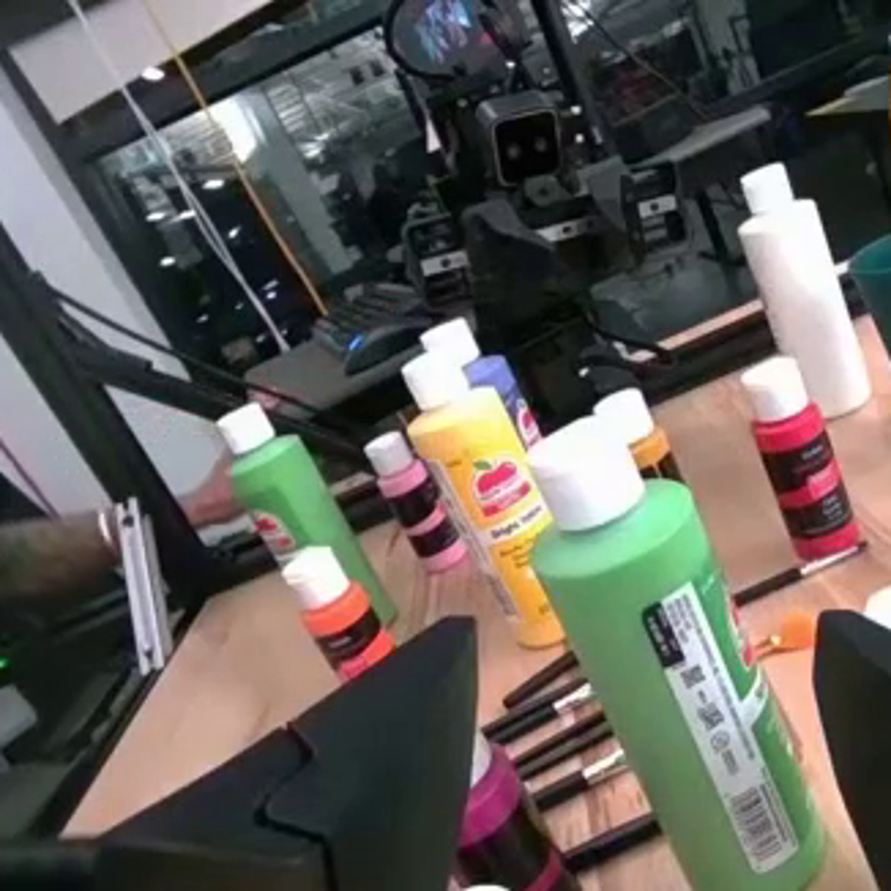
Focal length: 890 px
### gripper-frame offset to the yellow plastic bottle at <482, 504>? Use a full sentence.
The hand-frame displacement from the fingertips to the yellow plastic bottle at <482, 504> is 2.3 inches left, 4.1 inches down and 12.4 inches forward.

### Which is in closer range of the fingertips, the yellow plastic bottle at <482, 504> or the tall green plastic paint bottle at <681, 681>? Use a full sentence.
Of the yellow plastic bottle at <482, 504> and the tall green plastic paint bottle at <681, 681>, the fingers are closer to the tall green plastic paint bottle.

